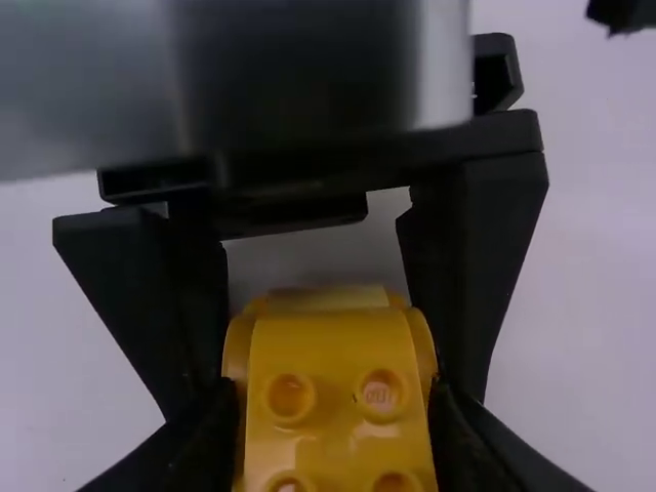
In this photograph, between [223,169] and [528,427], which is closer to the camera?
[223,169]

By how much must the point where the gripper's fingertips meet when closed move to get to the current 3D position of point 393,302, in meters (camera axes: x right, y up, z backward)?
(0.015, 0.022, -0.001)

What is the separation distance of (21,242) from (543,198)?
18.4 cm

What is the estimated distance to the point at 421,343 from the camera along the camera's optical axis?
85 millimetres

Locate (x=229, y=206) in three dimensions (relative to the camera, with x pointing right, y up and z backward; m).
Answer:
(-0.028, 0.012, -0.114)

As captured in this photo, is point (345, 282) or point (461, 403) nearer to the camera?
point (461, 403)

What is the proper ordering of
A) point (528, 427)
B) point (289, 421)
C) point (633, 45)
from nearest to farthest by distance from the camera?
point (289, 421) < point (528, 427) < point (633, 45)

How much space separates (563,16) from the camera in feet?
0.824

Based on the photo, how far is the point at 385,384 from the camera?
72mm

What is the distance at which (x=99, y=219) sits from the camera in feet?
0.242

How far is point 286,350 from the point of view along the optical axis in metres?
0.077

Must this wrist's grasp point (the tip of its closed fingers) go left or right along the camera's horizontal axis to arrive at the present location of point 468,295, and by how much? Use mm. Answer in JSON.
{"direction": "right", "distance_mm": 29}

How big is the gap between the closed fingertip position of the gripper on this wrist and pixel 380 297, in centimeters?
2.6

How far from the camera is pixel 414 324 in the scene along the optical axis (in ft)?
0.286

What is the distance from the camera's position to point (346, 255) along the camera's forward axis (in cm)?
15.7

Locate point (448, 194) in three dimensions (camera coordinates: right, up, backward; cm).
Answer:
(2.5, 1.2, -8.4)

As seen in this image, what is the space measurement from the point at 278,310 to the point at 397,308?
0.091 feet

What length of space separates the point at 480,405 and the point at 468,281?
0.081 feet

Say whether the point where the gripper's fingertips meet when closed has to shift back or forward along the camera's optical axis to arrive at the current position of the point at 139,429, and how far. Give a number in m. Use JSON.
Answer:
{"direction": "forward", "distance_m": 0.028}

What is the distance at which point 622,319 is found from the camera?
0.144m

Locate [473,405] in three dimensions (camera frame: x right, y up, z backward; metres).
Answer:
(0.027, -0.029, -0.076)

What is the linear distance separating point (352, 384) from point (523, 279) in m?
0.106

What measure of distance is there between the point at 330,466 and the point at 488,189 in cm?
6.0

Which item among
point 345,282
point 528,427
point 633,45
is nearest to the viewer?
point 528,427

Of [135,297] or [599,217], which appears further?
[599,217]

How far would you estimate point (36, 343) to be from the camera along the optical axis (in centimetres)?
13.7
